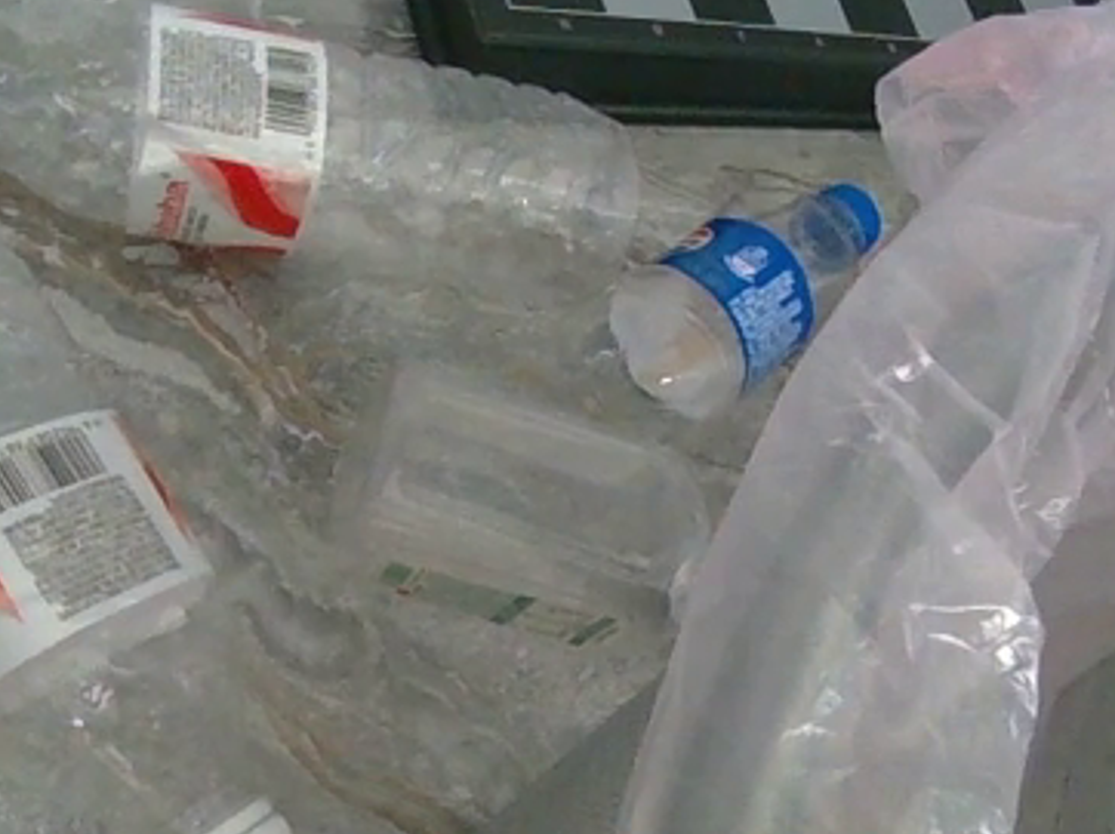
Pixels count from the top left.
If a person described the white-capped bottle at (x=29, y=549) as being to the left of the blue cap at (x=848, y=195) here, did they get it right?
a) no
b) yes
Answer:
b)
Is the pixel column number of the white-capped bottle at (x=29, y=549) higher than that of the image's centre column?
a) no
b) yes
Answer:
a)
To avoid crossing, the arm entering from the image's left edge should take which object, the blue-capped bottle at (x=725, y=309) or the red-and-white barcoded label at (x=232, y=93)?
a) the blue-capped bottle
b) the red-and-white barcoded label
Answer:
b)
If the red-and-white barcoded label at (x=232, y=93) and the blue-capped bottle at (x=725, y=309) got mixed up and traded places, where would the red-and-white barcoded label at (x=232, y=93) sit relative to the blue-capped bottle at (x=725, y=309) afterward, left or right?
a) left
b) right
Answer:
b)
